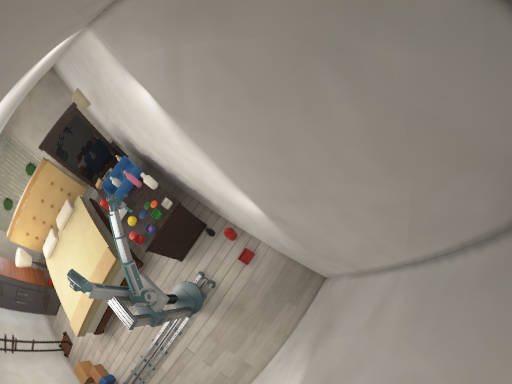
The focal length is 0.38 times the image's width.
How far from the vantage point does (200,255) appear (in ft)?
8.297

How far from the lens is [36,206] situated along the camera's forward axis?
2.005 metres

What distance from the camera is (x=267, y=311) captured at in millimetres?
2103

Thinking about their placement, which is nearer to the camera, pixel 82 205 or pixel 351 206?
pixel 351 206

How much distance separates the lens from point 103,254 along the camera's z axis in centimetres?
201.6

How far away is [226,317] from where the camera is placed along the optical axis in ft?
6.954

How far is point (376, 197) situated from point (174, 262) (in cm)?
273.6

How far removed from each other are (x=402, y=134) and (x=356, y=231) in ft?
1.672

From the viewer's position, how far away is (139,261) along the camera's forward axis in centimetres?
247.5

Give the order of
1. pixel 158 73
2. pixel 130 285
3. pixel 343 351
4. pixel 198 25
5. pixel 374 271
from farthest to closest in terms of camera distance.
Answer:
pixel 130 285
pixel 374 271
pixel 343 351
pixel 158 73
pixel 198 25

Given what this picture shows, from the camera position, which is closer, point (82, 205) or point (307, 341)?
point (307, 341)

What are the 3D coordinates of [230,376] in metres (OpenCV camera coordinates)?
(-0.330, 2.389, 1.724)

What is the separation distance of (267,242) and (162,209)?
50.40 inches

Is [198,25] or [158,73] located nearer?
[198,25]

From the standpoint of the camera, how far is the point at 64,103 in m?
2.443

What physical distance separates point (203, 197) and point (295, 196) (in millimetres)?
1691

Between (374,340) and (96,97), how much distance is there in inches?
109.94

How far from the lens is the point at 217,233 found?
264.1 centimetres

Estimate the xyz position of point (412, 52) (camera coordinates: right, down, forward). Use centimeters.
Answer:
(20.5, -18.2, 15.0)

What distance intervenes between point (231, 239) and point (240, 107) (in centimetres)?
219.2

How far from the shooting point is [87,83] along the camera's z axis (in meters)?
1.171

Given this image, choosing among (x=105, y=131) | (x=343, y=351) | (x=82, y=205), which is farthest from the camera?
(x=105, y=131)

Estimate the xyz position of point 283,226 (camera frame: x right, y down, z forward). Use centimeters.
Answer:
(17.8, 22.3, 124.8)
